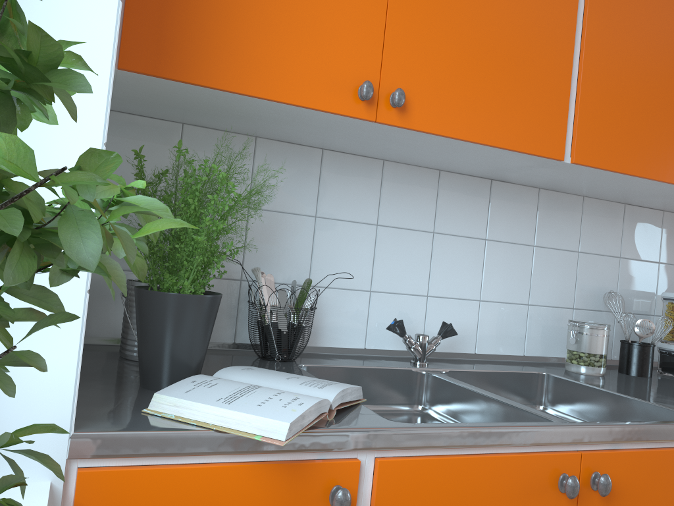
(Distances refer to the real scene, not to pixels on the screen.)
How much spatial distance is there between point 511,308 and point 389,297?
0.43m

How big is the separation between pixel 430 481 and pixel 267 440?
0.31m

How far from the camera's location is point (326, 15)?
1.18 metres

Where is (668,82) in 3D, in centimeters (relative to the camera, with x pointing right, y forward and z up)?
(93, 155, 44)

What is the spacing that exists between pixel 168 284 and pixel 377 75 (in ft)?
2.03

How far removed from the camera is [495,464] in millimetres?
971

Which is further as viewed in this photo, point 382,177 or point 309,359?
point 382,177

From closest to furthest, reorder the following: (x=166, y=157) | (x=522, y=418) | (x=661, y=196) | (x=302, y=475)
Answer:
1. (x=302, y=475)
2. (x=522, y=418)
3. (x=166, y=157)
4. (x=661, y=196)

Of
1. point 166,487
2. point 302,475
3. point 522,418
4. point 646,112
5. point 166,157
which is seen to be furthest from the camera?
point 646,112

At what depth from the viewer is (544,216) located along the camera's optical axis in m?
1.86

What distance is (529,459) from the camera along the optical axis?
39.3 inches

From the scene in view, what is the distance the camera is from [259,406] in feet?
2.72

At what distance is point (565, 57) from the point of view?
1.42 meters

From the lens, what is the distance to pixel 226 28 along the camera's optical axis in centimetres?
111

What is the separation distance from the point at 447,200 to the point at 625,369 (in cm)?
75

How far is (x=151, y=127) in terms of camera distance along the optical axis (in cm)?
140

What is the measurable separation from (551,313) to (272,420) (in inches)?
53.5

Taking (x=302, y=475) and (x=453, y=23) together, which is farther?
(x=453, y=23)

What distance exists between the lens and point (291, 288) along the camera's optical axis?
1500 mm

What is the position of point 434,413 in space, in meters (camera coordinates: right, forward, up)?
(0.28, 1.44, -0.41)

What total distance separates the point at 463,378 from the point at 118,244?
1.46 m

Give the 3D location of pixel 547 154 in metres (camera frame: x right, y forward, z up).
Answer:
(0.55, 1.40, 0.22)

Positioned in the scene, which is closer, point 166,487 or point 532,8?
point 166,487
